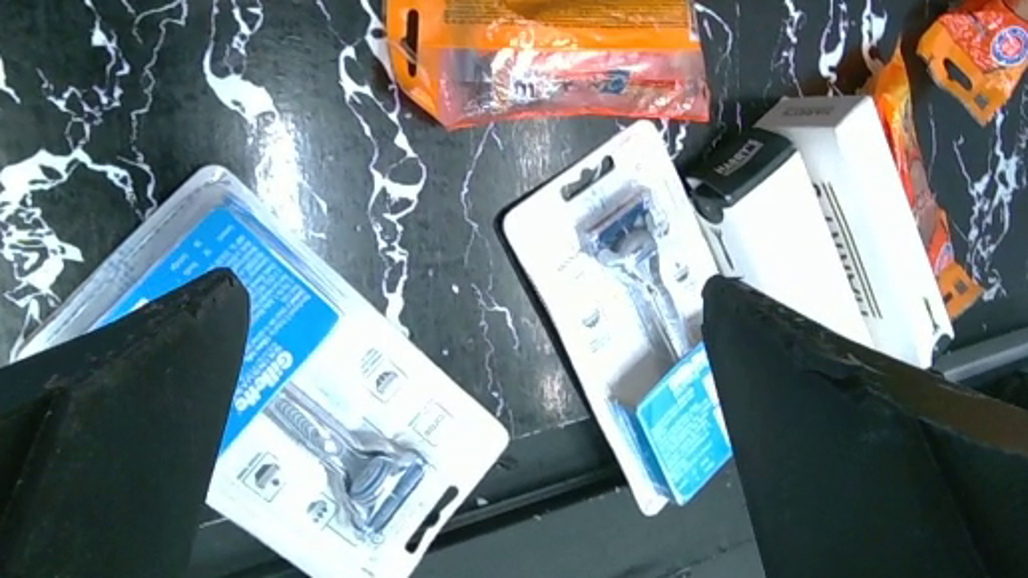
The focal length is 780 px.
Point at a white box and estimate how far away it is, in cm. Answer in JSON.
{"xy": [837, 134], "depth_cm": 39.5}
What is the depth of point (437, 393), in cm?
36.2
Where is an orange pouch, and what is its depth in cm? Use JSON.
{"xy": [479, 54], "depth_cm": 33.8}
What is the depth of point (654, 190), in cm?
40.6
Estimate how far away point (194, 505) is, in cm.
11.9
